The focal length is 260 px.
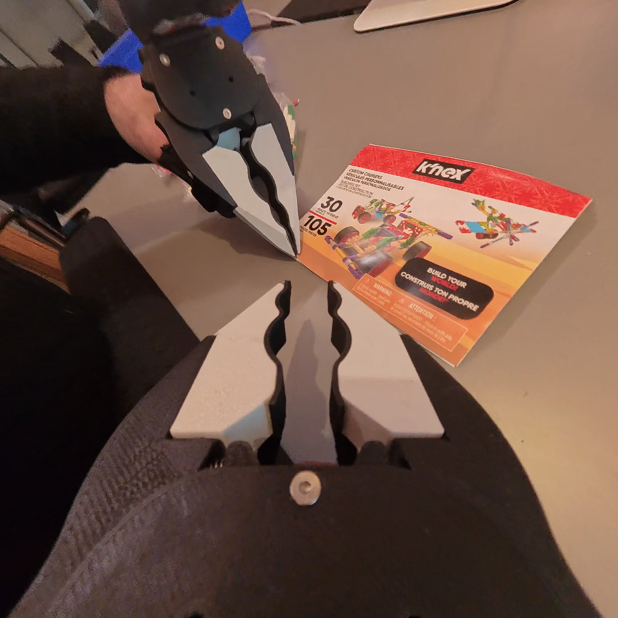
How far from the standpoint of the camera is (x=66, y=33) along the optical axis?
4611 millimetres

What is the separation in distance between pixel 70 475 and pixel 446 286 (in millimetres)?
289

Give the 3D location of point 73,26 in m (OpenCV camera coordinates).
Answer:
(-4.201, -5.052, 4.633)

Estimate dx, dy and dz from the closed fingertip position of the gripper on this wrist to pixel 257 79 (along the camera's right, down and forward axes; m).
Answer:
(-0.038, -0.154, 0.038)

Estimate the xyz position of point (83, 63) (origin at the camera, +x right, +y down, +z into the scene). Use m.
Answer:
(-0.191, -0.207, 0.219)

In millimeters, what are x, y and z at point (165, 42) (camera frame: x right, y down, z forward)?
(-90, -168, 163)

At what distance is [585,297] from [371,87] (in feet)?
1.03

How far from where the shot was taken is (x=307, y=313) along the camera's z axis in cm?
21.7

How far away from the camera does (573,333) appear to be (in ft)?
0.47

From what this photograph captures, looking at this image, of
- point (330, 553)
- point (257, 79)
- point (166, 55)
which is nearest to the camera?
point (330, 553)

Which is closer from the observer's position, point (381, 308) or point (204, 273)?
point (381, 308)

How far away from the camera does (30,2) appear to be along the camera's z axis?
413.7 cm

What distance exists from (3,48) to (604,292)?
7851mm

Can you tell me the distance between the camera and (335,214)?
0.25 metres

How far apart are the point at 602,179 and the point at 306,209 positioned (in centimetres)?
21.8

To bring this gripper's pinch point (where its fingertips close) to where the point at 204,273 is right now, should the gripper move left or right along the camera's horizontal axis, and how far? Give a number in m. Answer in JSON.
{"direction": "left", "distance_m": 0.117}

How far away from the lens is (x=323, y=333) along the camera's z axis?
20.3 centimetres

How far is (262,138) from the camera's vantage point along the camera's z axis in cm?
20.2

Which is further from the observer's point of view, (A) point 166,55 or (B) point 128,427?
(A) point 166,55

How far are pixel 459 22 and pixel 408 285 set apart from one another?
0.34 m

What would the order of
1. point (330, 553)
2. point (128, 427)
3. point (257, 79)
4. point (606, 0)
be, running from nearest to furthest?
point (330, 553) → point (128, 427) → point (257, 79) → point (606, 0)

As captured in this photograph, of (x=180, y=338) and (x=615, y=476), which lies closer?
(x=615, y=476)

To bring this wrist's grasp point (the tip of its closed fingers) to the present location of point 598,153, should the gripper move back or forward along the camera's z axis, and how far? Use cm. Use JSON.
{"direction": "forward", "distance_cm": 2.3}

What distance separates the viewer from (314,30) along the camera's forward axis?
438 millimetres

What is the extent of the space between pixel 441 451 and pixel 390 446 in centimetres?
1.1

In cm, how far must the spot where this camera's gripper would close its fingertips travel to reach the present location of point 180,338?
15.6

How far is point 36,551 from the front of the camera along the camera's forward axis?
0.16 meters
